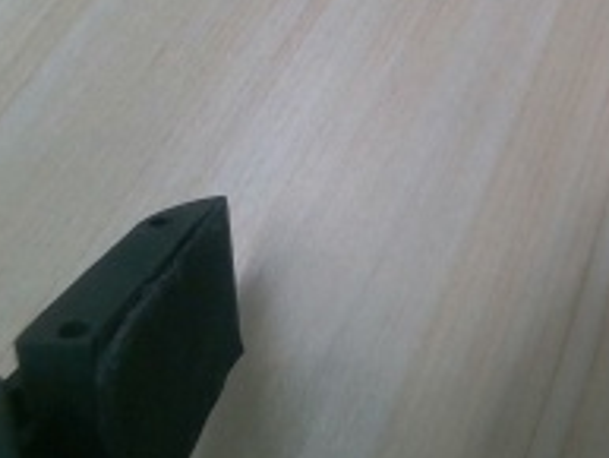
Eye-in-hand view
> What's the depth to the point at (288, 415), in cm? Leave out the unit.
10.8
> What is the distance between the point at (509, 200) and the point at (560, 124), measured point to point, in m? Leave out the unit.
0.019
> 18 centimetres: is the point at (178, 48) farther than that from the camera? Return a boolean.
False
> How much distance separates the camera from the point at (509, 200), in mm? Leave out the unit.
117
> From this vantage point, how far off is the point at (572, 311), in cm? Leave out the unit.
11.0
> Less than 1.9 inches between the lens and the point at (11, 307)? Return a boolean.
False
